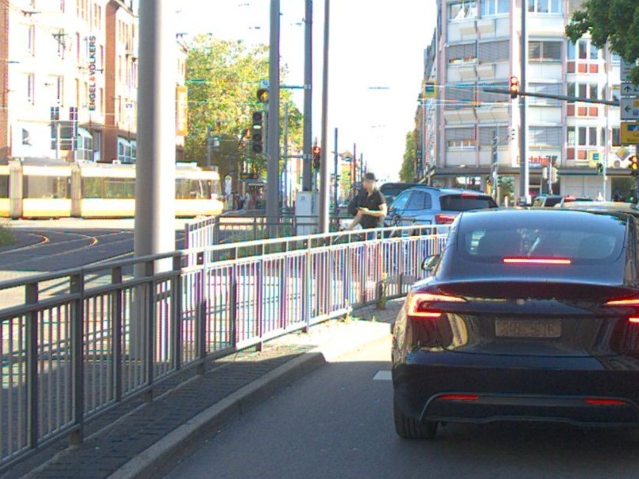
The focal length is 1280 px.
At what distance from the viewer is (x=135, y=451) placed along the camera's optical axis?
7178 millimetres

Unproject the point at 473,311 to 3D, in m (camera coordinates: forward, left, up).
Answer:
(7.47, -0.90, -0.40)

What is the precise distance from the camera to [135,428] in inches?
312

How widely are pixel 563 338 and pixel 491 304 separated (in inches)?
18.1

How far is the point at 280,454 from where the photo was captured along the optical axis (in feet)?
25.2

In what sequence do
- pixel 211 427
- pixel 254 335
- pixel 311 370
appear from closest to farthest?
pixel 211 427, pixel 311 370, pixel 254 335

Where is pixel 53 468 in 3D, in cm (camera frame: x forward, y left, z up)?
(663, 131, -108)

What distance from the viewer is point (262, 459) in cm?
757

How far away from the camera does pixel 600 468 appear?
7.31m

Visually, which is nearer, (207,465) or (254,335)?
(207,465)

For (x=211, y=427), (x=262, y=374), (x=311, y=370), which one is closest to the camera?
(x=211, y=427)

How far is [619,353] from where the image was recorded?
724cm

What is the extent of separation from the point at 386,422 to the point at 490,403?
1.45 metres

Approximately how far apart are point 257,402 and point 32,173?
225ft

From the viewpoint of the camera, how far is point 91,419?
7.55 metres

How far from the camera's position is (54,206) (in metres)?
76.6

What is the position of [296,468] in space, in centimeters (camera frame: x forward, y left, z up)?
(725, 12, -121)

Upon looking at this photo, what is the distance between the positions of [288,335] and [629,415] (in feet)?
18.7

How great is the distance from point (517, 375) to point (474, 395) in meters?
0.27

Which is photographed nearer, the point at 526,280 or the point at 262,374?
the point at 526,280

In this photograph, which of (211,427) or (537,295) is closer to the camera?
(537,295)

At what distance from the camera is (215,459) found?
7.48 m

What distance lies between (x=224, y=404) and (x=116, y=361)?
41.1 inches
